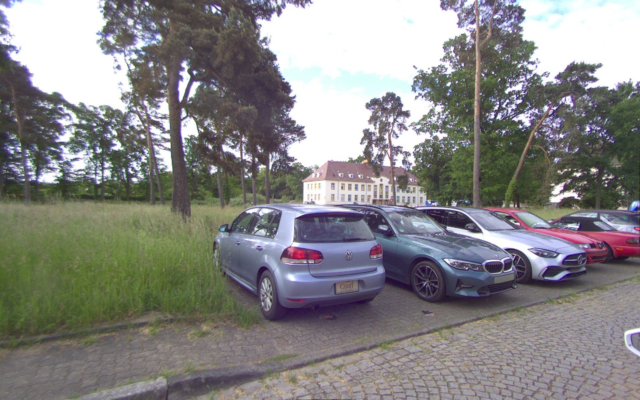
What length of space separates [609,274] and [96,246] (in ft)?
33.2

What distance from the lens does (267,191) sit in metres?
49.9

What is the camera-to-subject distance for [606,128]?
163 ft

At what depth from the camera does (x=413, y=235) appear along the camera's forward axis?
18.4ft

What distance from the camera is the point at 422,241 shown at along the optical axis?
550cm

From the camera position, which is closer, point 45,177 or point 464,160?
point 464,160

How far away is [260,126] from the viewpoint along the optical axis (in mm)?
10126

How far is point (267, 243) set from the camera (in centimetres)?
435

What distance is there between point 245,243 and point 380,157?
198ft

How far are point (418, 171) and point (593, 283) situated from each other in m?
70.5

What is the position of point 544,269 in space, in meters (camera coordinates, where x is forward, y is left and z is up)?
(6.42, -4.34, -1.27)

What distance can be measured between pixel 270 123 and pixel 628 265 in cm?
1051

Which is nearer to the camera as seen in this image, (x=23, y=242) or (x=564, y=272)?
(x=23, y=242)

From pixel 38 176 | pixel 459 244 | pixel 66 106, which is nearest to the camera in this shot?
pixel 459 244

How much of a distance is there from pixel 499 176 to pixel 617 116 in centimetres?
2001

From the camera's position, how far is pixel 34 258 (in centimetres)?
392

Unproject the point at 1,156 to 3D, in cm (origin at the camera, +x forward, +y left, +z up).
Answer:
(6725, 6580, 897)

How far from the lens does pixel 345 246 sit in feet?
13.8

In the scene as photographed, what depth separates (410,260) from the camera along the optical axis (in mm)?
5730

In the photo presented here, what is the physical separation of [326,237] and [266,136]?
22.1 feet

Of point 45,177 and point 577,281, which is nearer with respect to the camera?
point 577,281

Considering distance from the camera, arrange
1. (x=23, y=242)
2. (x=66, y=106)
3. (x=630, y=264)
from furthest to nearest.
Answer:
(x=66, y=106), (x=630, y=264), (x=23, y=242)

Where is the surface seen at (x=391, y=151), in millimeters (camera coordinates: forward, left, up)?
(63080, -13331, 9431)
